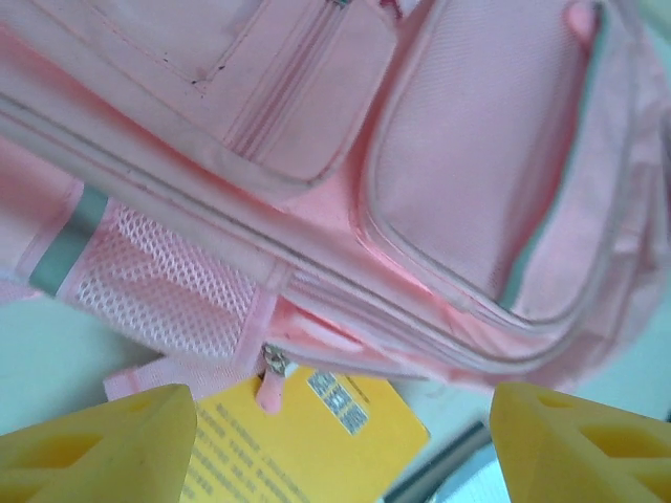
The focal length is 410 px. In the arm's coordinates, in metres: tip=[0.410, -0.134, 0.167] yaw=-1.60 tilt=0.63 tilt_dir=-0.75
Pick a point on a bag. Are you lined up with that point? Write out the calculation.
Bag: pixel (390, 189)
Spot straight below the gripper: (252, 336)
Error right in the image ~ 0.058 m
Error up in the image ~ 0.063 m
Image right, in the arm's axes = (cos(yaw), sin(yaw)) = (cos(-1.60), sin(-1.60)) = (-0.029, -1.000)
Image up, in the arm's axes = (-sin(yaw), cos(yaw)) = (1.000, -0.029)
Move = error right * image right + error up * image up = 0.058 * (-0.029, -1.000) + 0.063 * (1.000, -0.029) = (0.061, -0.060) m
New position = tip + move = (0.410, -0.134) + (0.061, -0.060) = (0.471, -0.194) m
Length of the move = sqrt(0.061**2 + (-0.060)**2) = 0.086 m
Lined up (within 0.02 m)? 0.086 >= 0.02, so no
